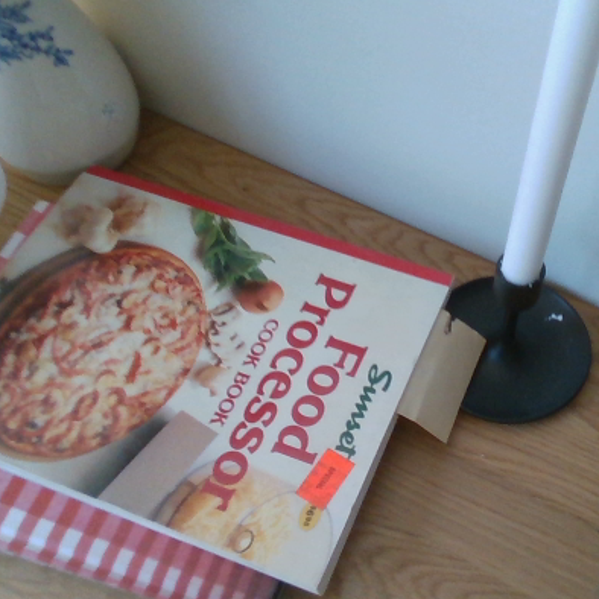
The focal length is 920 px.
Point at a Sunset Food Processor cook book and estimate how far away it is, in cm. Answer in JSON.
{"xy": [181, 362], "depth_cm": 55.5}
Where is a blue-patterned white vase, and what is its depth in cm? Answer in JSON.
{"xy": [57, 107], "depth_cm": 62.3}
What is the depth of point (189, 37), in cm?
62.4
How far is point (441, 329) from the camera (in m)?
0.57
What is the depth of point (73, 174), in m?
0.66
